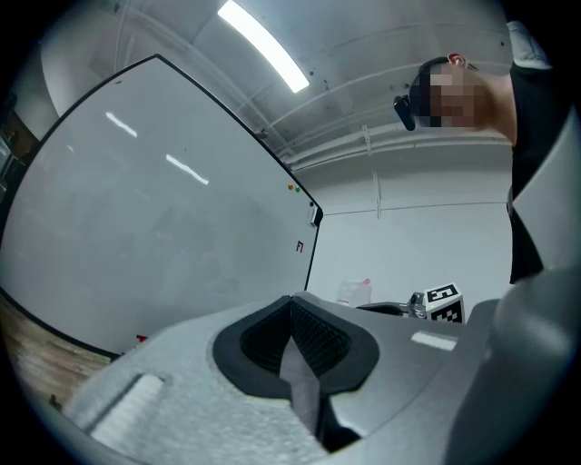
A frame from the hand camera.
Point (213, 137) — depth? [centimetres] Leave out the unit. 38.8
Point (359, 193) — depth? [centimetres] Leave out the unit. 163.8
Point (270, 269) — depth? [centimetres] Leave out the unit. 56.1
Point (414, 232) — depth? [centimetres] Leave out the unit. 106.6
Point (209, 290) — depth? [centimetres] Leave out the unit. 36.6
